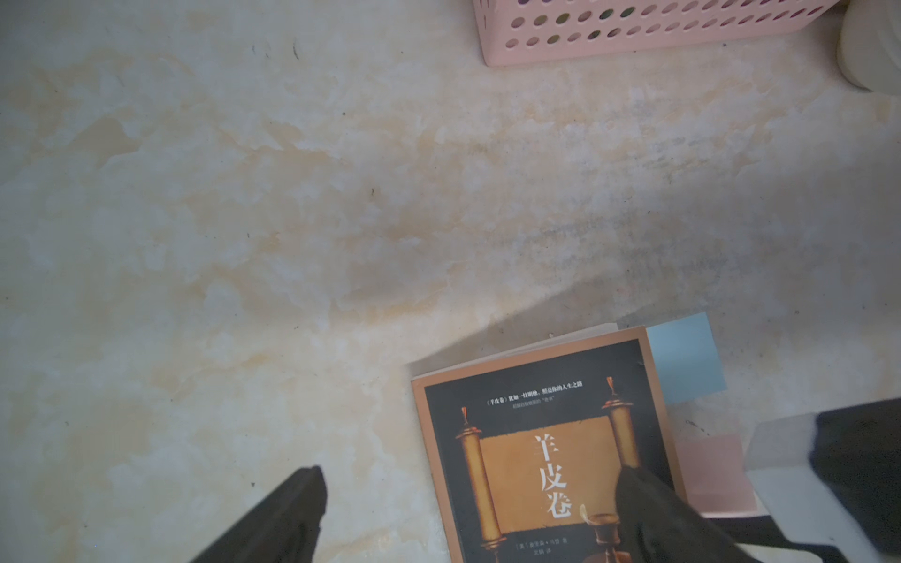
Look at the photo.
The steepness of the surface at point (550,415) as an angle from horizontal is 12 deg.
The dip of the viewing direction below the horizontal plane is 83 deg.
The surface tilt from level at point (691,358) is 4 deg.
